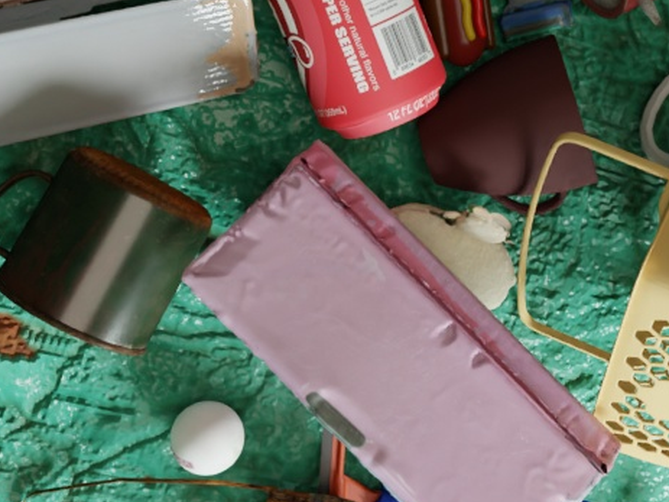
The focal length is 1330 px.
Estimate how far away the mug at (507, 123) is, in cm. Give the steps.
Endpoints: (497, 55), (547, 211)
True size ~ 9.3 cm
Apparent size = sqrt((547 - 497)**2 + (211 - 55)**2) = 164 px
Depth = focal length * true size / apparent size = 1330 * 9.3 / 164 = 75.4 cm
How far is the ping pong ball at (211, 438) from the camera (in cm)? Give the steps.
Endpoints: (206, 400), (206, 476)
True size ~ 4.2 cm
Apparent size = 476 - 400 = 76 px
Depth = focal length * true size / apparent size = 1330 * 4.2 / 76 = 73.5 cm
